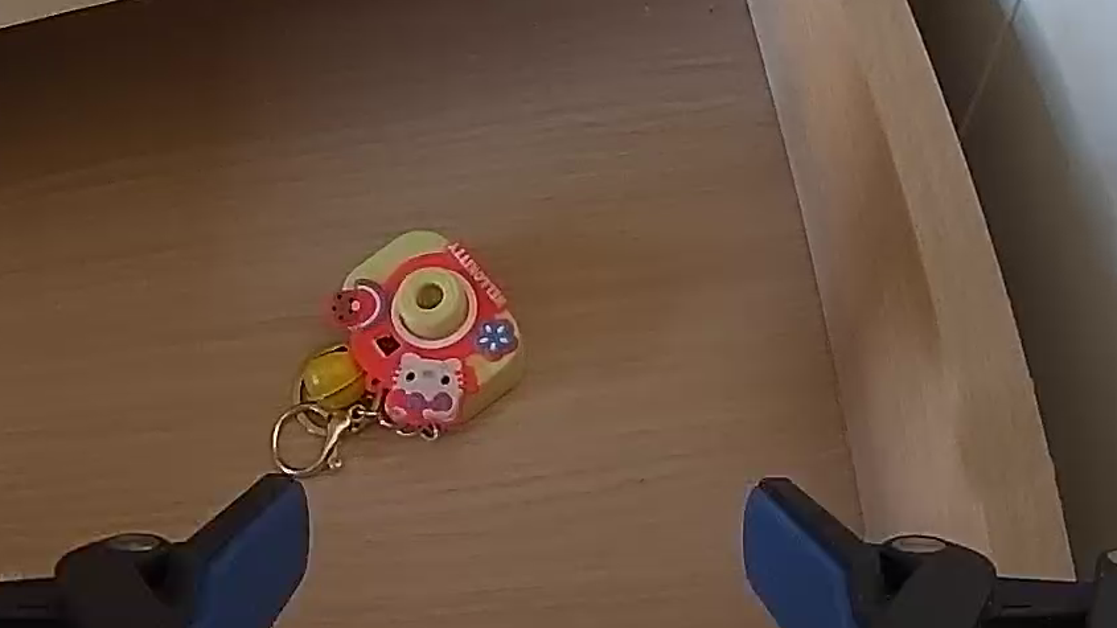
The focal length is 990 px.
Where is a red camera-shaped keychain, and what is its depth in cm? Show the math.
Pixel: (427, 356)
Opposite edges: (271, 443), (496, 284)
Apparent size = √((496 - 271)² + (443 - 284)²) = 276 px
True size ≈ 8.2 cm
Depth = focal length × true size / apparent size = 990 × 8.2 / 276 = 29.4 cm
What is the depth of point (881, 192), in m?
0.208
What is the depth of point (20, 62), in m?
0.363
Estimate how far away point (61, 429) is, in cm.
29.1
